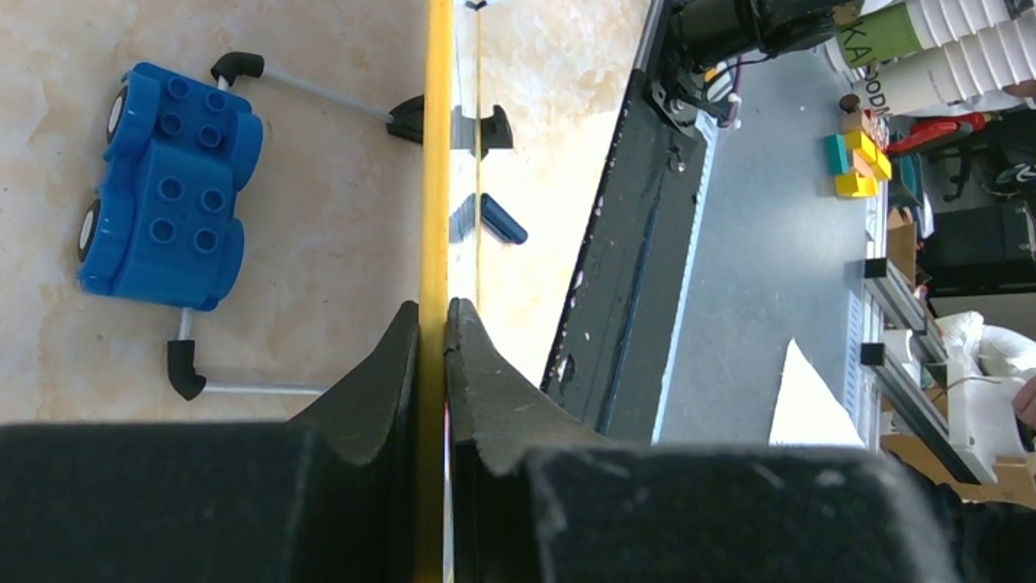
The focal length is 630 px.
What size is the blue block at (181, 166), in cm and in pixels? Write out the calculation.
Actual span ≈ 9.3 cm
Endpoints: (146, 299), (204, 84)
Span in the image = √((204 - 146)² + (299 - 84)²) = 223 px
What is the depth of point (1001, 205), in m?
3.487
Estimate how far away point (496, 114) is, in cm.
36.3
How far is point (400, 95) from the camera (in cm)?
36.3
